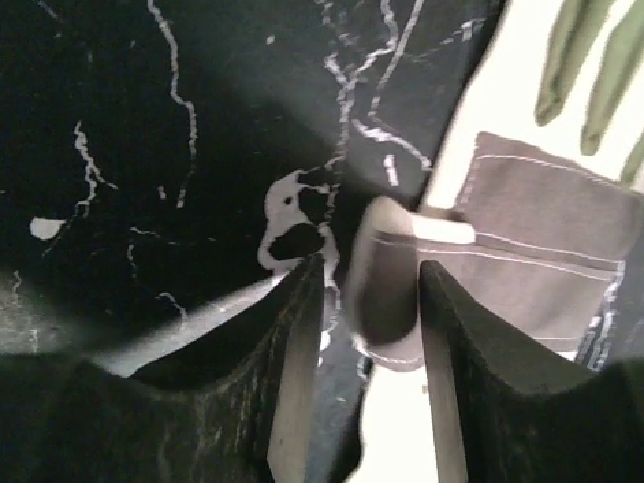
**Do I correct left or right to get aligned with the glove at column 595, row 71?**
right

**Along the approach direction, how far must the gripper still advance to reach the glove at column 595, row 71?**
7.6 centimeters

